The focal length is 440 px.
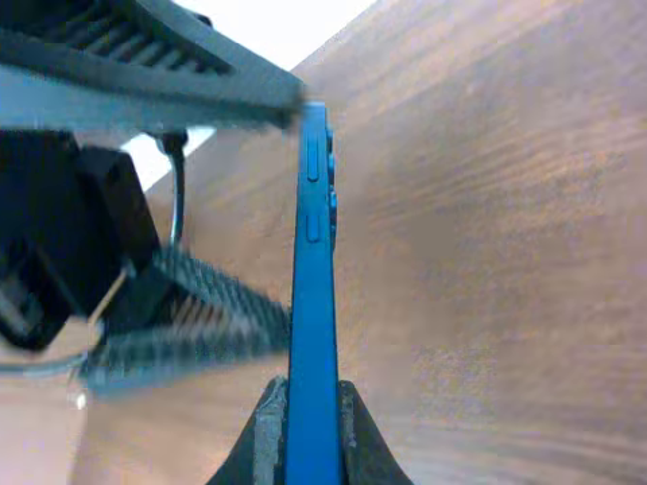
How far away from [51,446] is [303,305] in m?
0.860

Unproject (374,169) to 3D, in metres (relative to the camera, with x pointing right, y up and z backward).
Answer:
(0.041, 0.060, -0.357)

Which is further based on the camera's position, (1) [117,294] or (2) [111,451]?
(2) [111,451]

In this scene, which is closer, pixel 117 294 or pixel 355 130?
pixel 117 294

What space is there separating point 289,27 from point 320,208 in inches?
17.20

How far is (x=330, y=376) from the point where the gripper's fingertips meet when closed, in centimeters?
2.6

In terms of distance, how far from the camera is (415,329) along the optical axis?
0.275 m

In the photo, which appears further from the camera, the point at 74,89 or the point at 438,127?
the point at 438,127

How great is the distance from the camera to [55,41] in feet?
0.315

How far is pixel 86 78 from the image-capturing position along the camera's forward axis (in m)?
0.082

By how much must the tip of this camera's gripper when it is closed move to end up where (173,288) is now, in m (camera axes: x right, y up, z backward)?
(-0.061, 0.016, -0.083)

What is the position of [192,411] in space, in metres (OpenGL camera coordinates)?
(-0.140, -0.181, -0.466)

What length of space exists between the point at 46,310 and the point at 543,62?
0.288m

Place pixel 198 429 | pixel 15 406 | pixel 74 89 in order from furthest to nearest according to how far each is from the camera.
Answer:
pixel 15 406, pixel 198 429, pixel 74 89

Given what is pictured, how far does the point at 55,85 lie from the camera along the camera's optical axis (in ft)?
0.262

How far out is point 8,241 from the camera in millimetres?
121

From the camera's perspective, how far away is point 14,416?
27.96 inches

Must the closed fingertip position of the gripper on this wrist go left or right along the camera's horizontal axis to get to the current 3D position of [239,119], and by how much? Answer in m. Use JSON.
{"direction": "left", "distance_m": 0.017}

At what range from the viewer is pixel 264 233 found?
0.462 metres

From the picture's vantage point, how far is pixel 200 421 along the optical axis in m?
0.447

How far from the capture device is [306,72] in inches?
19.89

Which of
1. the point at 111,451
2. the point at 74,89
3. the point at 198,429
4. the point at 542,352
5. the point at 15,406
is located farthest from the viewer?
the point at 15,406

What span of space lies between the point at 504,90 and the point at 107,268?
0.824 ft

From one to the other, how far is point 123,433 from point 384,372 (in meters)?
0.484

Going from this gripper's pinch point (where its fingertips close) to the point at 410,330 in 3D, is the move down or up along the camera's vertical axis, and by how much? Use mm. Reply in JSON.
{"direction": "down", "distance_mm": 21}

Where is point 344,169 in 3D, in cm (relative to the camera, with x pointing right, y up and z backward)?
(1.9, 6.5, -38.9)

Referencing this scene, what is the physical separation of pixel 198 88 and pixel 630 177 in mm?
207
